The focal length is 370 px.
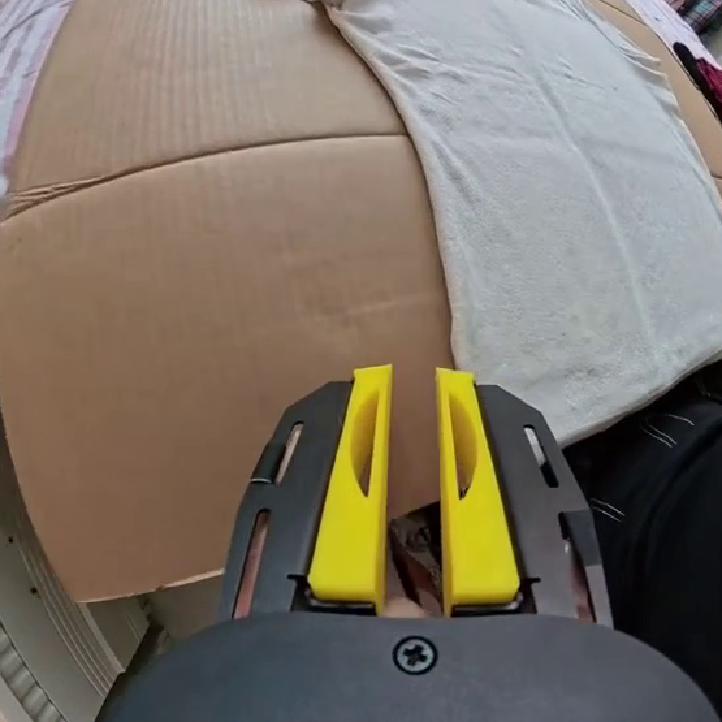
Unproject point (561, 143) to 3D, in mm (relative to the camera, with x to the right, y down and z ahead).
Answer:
(246, -279, 371)

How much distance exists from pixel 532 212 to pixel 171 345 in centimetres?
36.3

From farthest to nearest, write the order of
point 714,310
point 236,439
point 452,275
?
point 714,310
point 452,275
point 236,439

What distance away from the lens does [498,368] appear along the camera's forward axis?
1.013 feet

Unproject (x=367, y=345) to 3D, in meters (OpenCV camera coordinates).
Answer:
(0.005, -0.012, 0.286)

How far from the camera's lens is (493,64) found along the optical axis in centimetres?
37.3

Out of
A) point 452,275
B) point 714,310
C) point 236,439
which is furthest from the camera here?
point 714,310

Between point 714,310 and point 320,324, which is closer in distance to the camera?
point 320,324

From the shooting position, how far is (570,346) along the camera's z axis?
332mm

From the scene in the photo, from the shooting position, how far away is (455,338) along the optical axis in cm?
30.1

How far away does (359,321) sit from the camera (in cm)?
28.8

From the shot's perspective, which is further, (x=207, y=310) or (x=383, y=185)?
(x=383, y=185)

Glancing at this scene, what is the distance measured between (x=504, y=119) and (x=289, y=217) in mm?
287

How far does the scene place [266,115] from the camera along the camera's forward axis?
0.30 meters

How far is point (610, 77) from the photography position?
444 mm

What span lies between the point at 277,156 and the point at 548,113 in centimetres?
35.7

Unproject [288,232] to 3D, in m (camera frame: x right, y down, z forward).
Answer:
(-0.060, -0.104, 0.286)

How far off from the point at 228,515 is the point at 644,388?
0.46 m

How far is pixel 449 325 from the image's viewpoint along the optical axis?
305 millimetres

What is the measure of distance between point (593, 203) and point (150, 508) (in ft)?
1.81

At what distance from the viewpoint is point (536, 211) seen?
343 millimetres

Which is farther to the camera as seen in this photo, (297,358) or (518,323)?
(518,323)

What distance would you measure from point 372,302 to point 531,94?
1.258 feet
